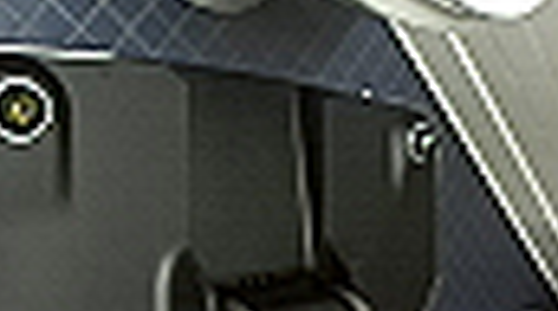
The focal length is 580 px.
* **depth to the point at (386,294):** 76.3cm
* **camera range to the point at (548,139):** 125.4cm
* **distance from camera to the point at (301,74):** 106.3cm
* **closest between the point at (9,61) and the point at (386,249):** The point at (9,61)
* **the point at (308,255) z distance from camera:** 72.5cm
